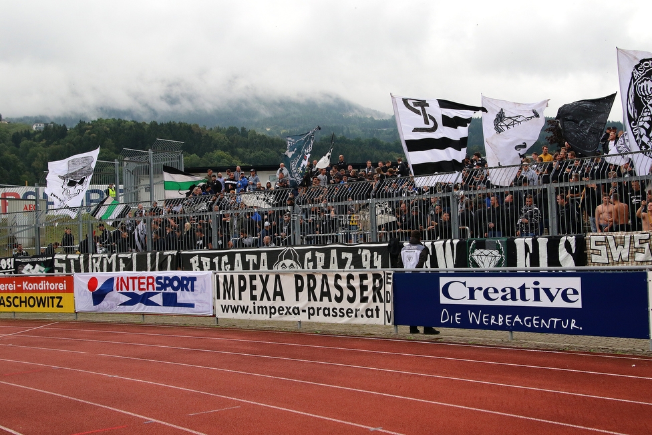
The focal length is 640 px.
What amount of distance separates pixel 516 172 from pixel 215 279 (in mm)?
7688

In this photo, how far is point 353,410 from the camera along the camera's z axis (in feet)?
24.3

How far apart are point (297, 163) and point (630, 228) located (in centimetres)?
1090

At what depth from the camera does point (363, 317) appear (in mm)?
13336

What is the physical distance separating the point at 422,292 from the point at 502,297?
66.6 inches

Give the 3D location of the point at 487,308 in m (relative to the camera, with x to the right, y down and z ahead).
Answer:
(2.96, 1.66, 11.62)

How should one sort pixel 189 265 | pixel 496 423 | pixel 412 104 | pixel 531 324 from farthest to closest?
pixel 189 265 → pixel 412 104 → pixel 531 324 → pixel 496 423

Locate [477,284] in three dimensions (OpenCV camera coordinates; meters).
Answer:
(2.81, 1.25, 11.75)

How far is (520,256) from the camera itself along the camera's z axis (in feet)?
45.3

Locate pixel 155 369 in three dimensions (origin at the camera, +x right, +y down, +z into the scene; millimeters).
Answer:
(-2878, 2557, 10719)

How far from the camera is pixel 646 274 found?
9.89m

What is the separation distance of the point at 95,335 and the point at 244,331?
401 centimetres

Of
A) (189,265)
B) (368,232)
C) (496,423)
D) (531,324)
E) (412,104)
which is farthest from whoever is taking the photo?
(189,265)

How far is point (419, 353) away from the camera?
36.1 ft

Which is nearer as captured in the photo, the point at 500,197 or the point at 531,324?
the point at 531,324

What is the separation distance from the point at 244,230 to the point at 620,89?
442 inches

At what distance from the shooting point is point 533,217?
45.1 ft

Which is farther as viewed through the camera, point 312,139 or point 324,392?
point 312,139

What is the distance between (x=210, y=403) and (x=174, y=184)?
20069 millimetres

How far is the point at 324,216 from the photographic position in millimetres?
17125

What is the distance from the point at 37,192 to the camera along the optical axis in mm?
26469

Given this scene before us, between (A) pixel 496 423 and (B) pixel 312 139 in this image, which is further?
(B) pixel 312 139

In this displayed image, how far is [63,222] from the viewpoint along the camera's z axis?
933 inches
